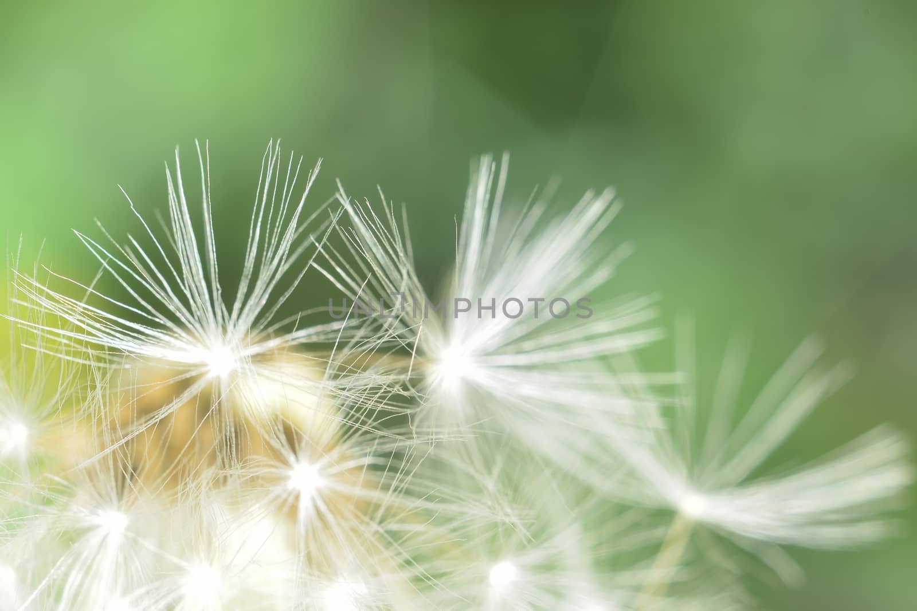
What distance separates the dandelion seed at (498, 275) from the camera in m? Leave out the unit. 0.032
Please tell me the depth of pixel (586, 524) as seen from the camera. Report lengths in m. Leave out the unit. 0.033
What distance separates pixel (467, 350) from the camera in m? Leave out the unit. 0.029
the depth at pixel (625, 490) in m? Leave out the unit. 0.032
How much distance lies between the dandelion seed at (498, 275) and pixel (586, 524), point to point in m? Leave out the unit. 0.008
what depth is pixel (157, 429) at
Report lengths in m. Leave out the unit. 0.027
